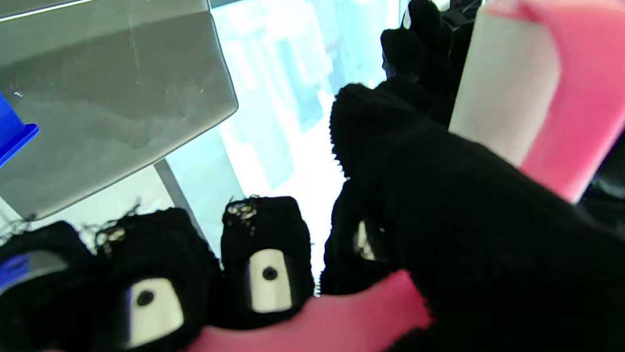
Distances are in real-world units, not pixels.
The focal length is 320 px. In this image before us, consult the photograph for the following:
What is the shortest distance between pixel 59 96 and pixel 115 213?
0.541 feet

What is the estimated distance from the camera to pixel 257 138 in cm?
58.1

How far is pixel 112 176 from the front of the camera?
1.315ft

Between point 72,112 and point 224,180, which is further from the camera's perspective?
point 224,180

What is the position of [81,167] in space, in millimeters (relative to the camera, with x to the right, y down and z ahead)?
(-294, -10, 371)

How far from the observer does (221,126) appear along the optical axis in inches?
20.45

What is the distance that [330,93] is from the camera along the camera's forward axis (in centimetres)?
75.8

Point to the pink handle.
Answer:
(290, 330)

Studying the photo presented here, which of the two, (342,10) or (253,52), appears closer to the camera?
(253,52)

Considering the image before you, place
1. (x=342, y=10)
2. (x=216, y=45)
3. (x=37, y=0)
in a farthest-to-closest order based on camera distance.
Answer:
1. (x=342, y=10)
2. (x=216, y=45)
3. (x=37, y=0)

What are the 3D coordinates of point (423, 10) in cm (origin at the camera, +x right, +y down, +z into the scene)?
(5.8, -8.7, 17.2)

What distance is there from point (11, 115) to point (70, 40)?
0.15 metres

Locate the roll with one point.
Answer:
(504, 93)

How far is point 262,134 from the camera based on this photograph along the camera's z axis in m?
0.59

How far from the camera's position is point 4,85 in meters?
0.30

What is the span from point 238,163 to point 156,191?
15.1cm

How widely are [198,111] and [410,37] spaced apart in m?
0.39

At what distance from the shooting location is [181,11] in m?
0.45

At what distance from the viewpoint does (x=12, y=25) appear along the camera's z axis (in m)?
0.30
